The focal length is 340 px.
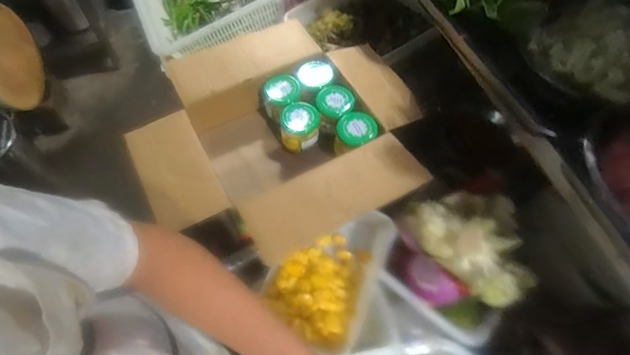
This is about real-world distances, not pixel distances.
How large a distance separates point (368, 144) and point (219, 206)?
0.892 feet

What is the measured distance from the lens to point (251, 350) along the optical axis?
36.8cm

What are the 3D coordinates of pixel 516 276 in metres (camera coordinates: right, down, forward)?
(0.312, 0.154, 0.555)

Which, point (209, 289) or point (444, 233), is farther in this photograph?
point (444, 233)

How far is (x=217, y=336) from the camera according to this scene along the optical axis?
369mm

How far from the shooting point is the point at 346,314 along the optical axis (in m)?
0.595

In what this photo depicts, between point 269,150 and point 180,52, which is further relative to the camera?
point 180,52

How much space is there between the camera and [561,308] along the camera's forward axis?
738mm

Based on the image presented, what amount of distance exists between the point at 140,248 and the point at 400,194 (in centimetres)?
37.9

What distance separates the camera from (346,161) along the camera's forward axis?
578 millimetres

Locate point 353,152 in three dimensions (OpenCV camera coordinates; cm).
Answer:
(6.4, -4.2, 58.8)

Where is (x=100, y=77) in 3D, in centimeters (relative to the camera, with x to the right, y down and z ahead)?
(-126.6, -59.2, 194.1)

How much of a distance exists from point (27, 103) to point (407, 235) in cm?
188.4

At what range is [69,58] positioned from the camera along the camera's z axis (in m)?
1.832

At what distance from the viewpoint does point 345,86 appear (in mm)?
659

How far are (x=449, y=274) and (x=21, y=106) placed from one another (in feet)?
6.519

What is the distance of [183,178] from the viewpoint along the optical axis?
1.882ft

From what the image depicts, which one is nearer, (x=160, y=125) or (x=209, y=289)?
(x=209, y=289)

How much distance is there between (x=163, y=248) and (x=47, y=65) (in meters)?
2.092

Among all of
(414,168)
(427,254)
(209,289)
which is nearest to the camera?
(209,289)

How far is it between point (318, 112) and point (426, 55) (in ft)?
1.534

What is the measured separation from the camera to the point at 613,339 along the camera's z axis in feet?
2.171

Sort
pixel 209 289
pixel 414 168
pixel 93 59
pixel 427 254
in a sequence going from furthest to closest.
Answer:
1. pixel 93 59
2. pixel 427 254
3. pixel 414 168
4. pixel 209 289
